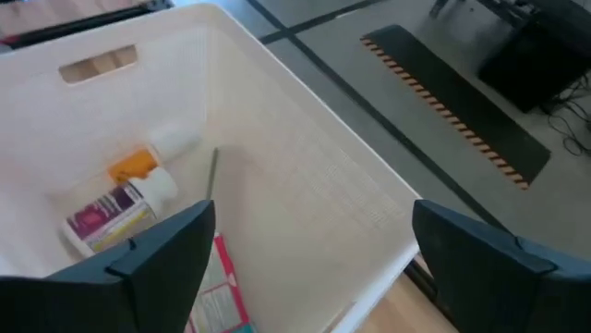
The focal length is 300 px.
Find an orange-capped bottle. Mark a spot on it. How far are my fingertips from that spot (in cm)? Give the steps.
Where the fingertips would meet: pixel (324, 217), depth: about 10.9 cm
Orange-capped bottle: pixel (137, 165), depth: about 43.2 cm
Ahead = object depth - fingertip depth = 43.2 - 10.9 = 32.3 cm
Right of the fingertips: about -23.9 cm
Down from the fingertips: about -2.0 cm
Total distance = sqrt(ahead^2 + right^2 + down^2) = sqrt(32.3^2 + (-23.9)^2 + (-2.0)^2) = 40.2 cm
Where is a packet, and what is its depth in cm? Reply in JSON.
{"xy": [217, 296], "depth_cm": 37.4}
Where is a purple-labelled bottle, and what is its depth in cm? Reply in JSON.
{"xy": [112, 215], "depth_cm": 36.0}
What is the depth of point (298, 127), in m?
0.38
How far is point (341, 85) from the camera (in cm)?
189.6
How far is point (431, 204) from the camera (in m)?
0.10
